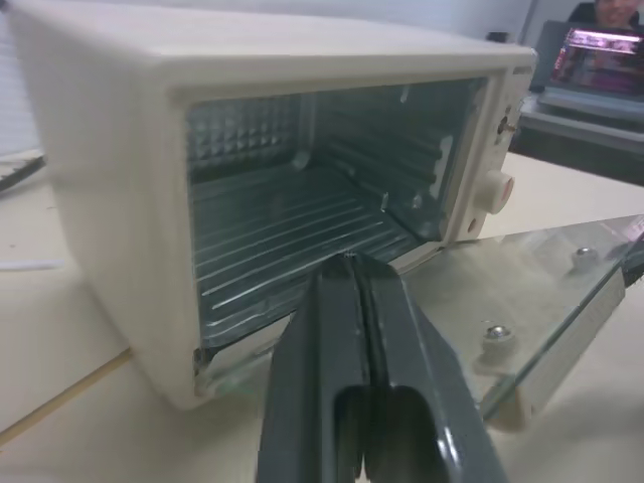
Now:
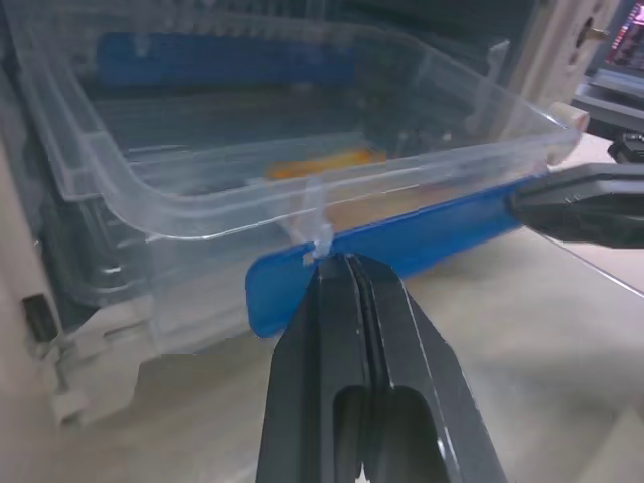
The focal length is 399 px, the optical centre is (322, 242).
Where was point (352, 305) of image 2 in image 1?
on the gripper
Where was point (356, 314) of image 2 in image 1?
on the gripper
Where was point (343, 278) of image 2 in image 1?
on the gripper
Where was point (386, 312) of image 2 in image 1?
on the gripper
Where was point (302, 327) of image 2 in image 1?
on the gripper
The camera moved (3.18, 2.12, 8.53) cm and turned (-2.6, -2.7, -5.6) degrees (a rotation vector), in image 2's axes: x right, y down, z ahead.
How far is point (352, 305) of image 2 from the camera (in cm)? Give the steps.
In image 1: it moves with the camera, so can't triangulate
Estimated depth: about 7.0 cm
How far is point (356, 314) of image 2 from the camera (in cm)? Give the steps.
In image 1: it moves with the camera, so can't triangulate
Estimated depth: about 6.8 cm
